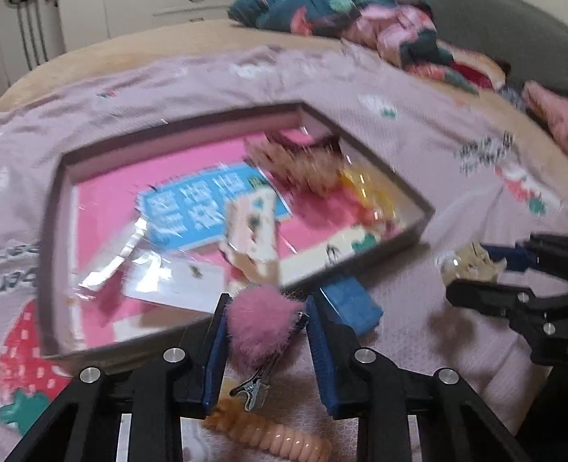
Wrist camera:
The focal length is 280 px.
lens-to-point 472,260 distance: 14 centimeters.
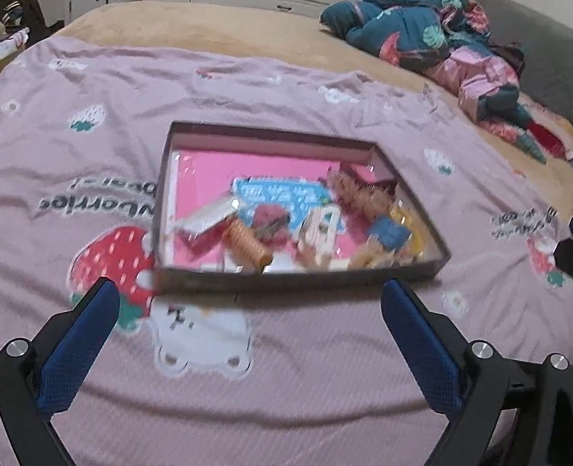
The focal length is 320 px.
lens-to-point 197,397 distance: 20 centimeters.
